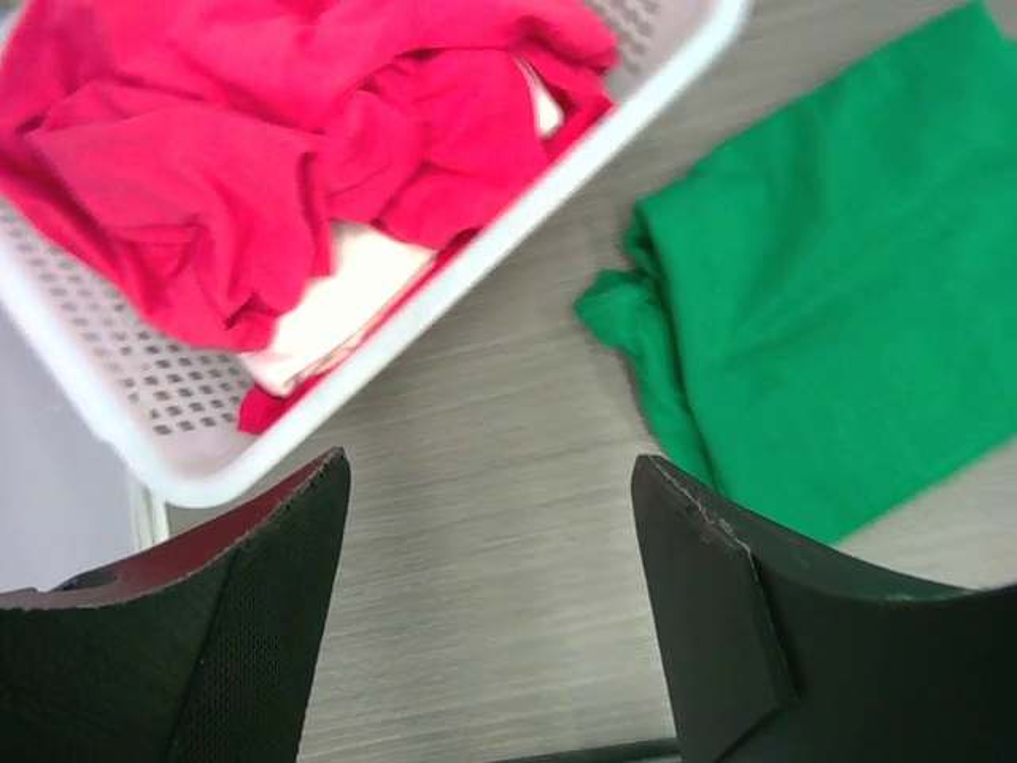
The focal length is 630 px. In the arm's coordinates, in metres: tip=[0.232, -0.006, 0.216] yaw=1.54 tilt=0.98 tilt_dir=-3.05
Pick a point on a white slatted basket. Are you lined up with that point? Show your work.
White slatted basket: at (525, 209)
Going straight down, the gripper lands at: (565, 450)
Offset right in the image: about -0.007 m
Offset up in the image: about 0.102 m
Image right, in the arm's axes = (cos(yaw), sin(yaw)) = (cos(1.54), sin(1.54)) = (0.031, 1.000)
Image up, in the arm's axes = (-sin(yaw), cos(yaw)) = (-1.000, 0.031)
Move = offset right * image right + offset up * image up = -0.007 * (0.031, 1.000) + 0.102 * (-1.000, 0.031) = (-0.102, -0.004) m
New position = tip + move = (0.232, -0.006) + (-0.102, -0.004) = (0.130, -0.010) m
Distance to move = sqrt((-0.102)^2 + (-0.004)^2) = 0.102 m
Lined up (within 0.02 m)? 0.102 >= 0.02, so no
